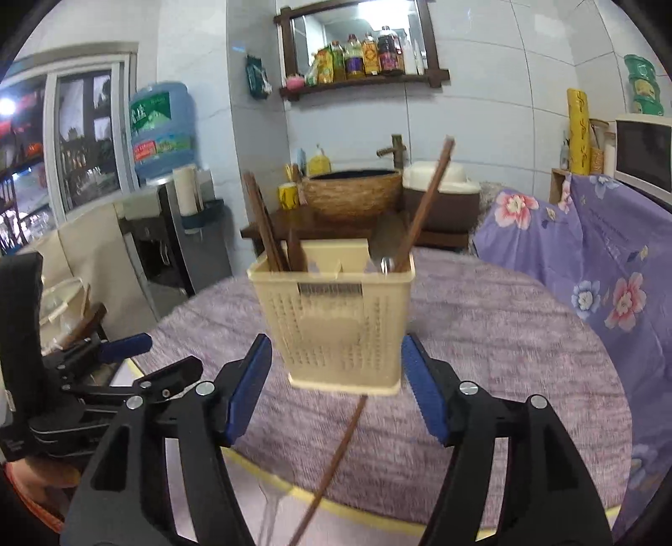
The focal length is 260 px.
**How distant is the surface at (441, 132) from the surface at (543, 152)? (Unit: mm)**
roughly 510 mm

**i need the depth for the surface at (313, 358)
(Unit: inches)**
Estimated at 10.2 in.

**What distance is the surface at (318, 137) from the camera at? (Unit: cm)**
About 113.0 cm from the camera.

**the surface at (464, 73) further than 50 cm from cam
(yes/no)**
yes

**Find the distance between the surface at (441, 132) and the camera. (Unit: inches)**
The camera is 37.2 in from the surface at (441, 132).

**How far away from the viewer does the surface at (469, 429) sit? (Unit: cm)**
Its depth is about 5.7 cm.

